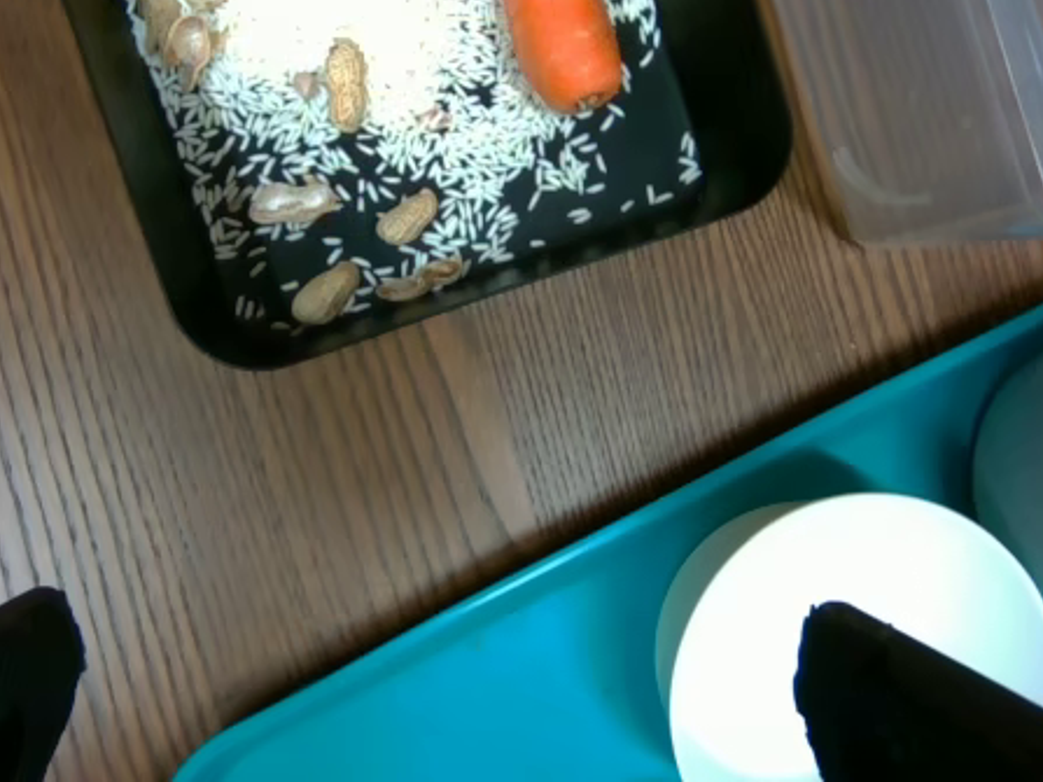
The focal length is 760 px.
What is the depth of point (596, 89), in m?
0.228
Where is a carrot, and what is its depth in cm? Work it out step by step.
Location: (556, 26)
Edges: (512, 34), (608, 8)
Apparent span = sqrt((608 - 512)**2 + (34 - 8)**2) = 99 px
Real span ~ 3.0 cm
Distance = focal length * real span / apparent span = 760 * 3.0 / 99 = 23.0 cm
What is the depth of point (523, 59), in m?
0.235
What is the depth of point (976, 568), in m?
0.222
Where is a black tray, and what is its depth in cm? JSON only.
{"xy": [218, 325], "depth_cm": 23.3}
